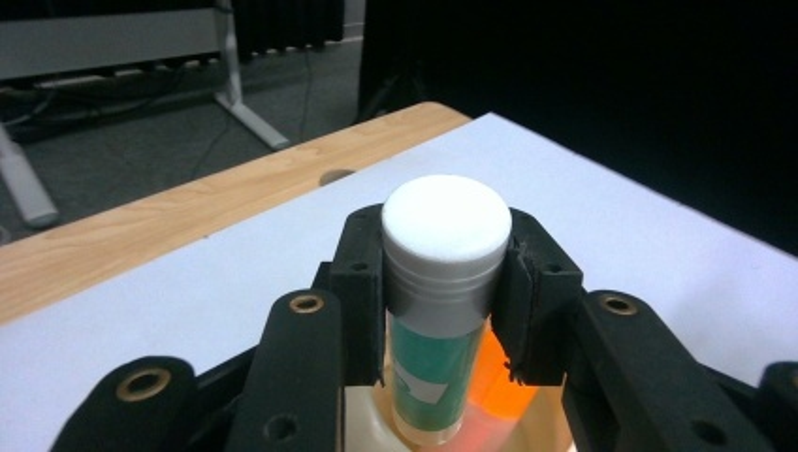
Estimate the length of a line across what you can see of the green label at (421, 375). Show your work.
Real size ≈ 2.2 cm
Endpoints: (394, 372), (467, 381)
Apparent size = √((467 - 394)² + (381 - 372)²) = 74 px
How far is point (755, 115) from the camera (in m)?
0.841
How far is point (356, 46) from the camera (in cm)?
260.2
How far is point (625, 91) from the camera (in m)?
1.002
